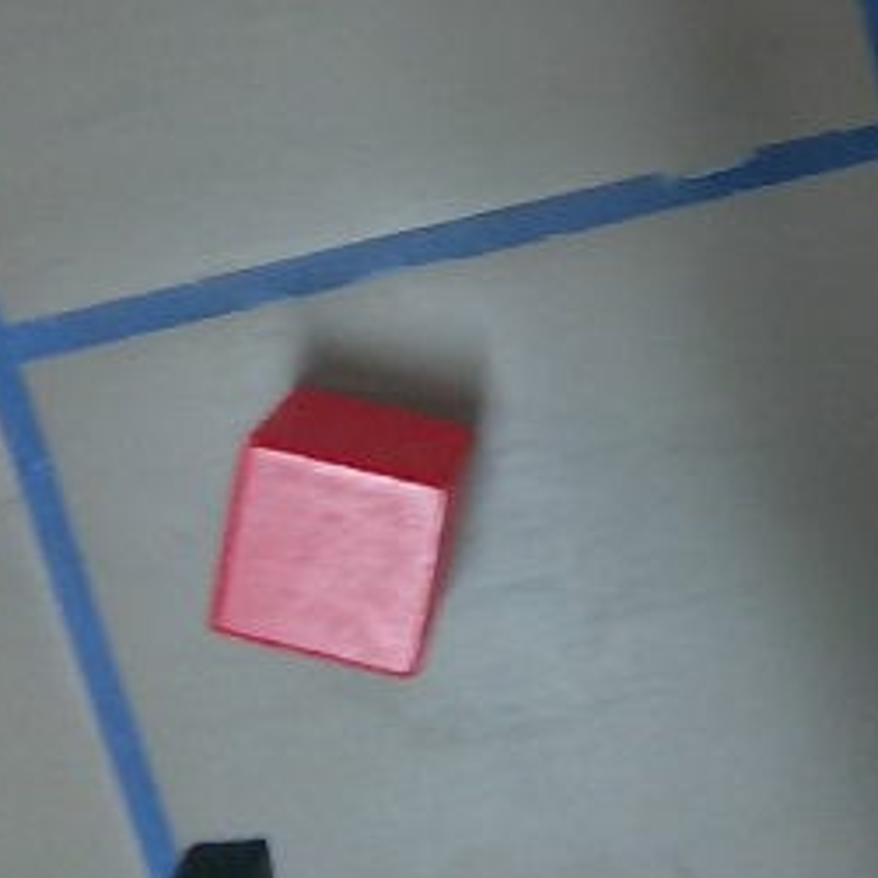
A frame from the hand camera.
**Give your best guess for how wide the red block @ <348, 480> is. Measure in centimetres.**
Around 4.8 cm, I'd say.

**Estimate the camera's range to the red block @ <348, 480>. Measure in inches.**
Approximately 14.4 in.

